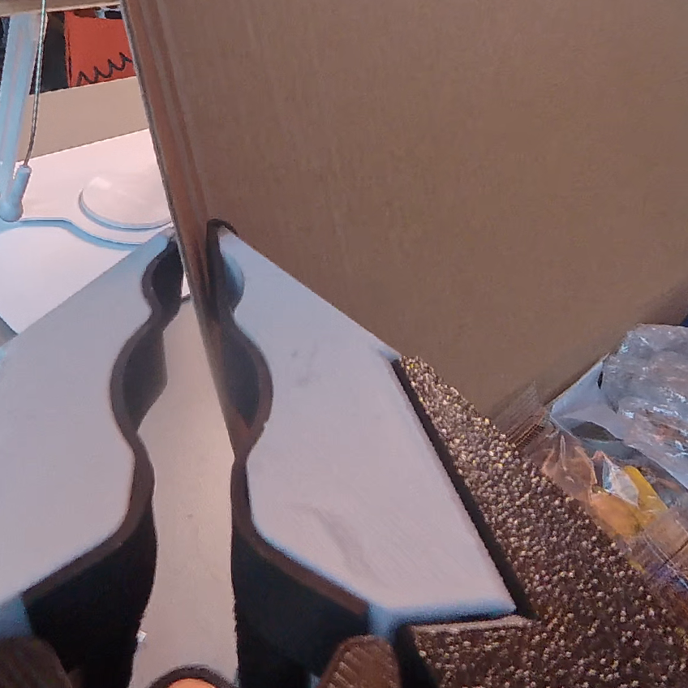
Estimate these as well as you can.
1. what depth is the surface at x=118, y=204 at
About 374 millimeters from the camera.
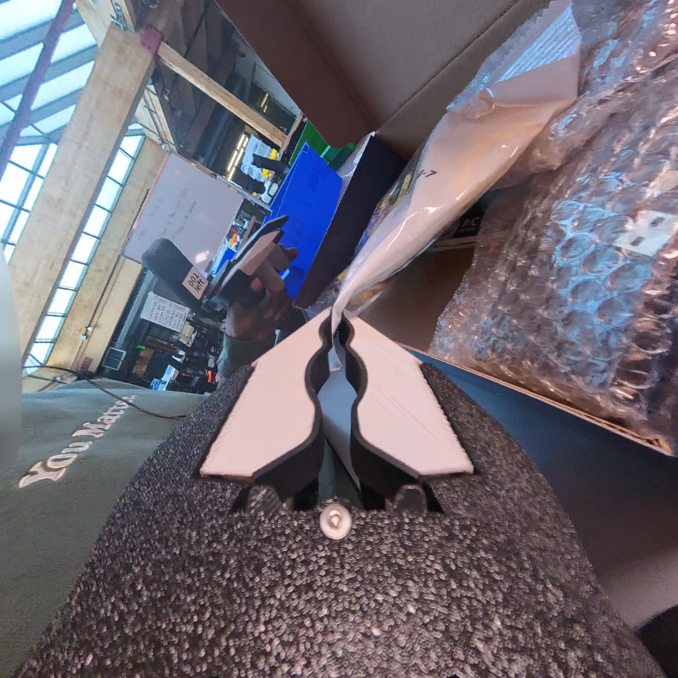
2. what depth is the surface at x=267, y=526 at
About 51 millimeters from the camera.
